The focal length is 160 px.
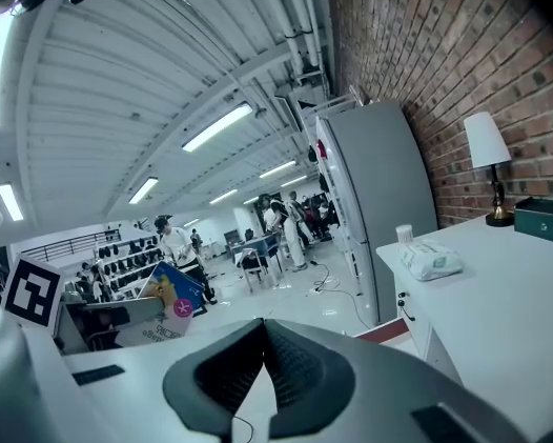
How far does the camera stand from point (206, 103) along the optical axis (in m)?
1.93

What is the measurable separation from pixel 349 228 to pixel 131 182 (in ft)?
13.73

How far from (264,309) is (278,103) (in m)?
3.57

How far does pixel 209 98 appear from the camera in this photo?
1.87 m

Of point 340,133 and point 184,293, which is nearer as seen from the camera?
point 184,293

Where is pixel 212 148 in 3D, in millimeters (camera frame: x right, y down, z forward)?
(-1470, -1749, 3447)

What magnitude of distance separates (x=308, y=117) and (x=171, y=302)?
196.1cm

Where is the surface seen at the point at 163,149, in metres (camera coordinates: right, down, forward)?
(-2.093, -1.411, 2.476)

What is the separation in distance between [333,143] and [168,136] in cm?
260.1

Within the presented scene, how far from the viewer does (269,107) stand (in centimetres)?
277.6

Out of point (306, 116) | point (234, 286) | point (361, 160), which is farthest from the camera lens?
point (234, 286)

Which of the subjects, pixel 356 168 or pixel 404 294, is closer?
pixel 404 294

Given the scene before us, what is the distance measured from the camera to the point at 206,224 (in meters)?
4.64

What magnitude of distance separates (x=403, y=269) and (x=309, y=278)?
2.25m

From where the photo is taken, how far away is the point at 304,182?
4.77 m

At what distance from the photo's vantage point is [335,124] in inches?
37.48

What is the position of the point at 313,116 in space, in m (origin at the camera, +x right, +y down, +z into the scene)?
(0.418, -1.150, 1.582)

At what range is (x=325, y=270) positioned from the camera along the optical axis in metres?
2.53

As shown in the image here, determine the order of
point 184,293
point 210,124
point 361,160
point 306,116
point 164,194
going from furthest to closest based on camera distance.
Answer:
point 164,194, point 210,124, point 306,116, point 361,160, point 184,293

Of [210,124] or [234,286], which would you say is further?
[234,286]

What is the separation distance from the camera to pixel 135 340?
11.7 centimetres

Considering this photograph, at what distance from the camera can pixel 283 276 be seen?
2.98m

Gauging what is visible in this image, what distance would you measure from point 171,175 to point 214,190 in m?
1.38
